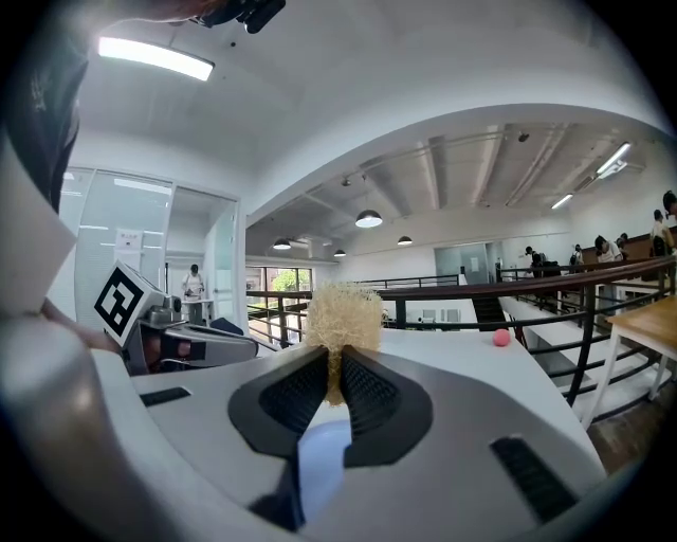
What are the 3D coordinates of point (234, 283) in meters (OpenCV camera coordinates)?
(-1.498, 0.219, 2.038)

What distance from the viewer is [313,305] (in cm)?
12.1

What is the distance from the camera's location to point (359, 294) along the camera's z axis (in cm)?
11.9

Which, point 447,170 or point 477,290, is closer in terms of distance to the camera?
point 477,290

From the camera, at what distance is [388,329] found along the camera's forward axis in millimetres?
928

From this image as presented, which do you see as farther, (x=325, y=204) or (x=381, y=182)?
(x=325, y=204)

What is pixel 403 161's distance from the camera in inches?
126.62

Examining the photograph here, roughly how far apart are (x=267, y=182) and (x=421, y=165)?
141.46 inches

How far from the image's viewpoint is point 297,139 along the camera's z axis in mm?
1731

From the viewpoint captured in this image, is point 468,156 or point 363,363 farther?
point 468,156

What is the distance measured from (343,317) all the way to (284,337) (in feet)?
6.737

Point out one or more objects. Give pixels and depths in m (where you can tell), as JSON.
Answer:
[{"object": "sponge", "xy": [341, 314], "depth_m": 0.113}, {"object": "plate", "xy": [322, 456]}]

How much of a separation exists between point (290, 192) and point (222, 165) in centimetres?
137.4

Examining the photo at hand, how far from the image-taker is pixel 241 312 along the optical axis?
2069 mm

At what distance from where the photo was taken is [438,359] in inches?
20.08

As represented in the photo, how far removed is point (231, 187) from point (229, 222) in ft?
1.801

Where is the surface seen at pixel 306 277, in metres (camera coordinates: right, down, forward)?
(-1.387, 0.421, 6.595)

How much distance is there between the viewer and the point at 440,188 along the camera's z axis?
425.5 centimetres
